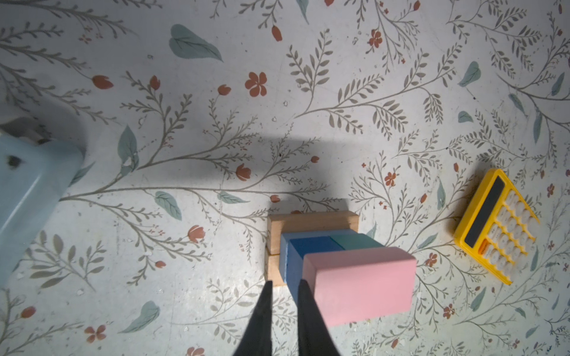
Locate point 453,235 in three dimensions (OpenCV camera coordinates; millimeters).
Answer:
(175, 56, 208)

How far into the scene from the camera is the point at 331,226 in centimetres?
16.0

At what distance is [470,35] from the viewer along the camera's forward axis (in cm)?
19.4

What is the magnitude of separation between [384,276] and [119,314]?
0.571ft

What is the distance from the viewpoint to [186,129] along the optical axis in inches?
5.32

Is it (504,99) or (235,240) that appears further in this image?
(504,99)

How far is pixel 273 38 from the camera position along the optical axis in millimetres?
143

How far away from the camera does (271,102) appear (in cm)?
14.9

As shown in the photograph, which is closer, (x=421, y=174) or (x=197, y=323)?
(x=197, y=323)

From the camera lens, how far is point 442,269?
0.22 m

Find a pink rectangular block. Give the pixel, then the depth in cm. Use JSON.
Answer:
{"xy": [361, 285], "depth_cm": 9.9}

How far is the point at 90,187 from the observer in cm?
12.4

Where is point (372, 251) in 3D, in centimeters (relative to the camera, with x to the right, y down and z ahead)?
(4.9, 3.8, 11.2)

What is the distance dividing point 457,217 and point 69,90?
13.52 inches

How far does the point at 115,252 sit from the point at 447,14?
326 mm

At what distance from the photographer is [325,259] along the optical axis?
0.330ft

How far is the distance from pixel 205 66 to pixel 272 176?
8.4 cm

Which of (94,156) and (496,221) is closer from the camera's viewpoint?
(94,156)
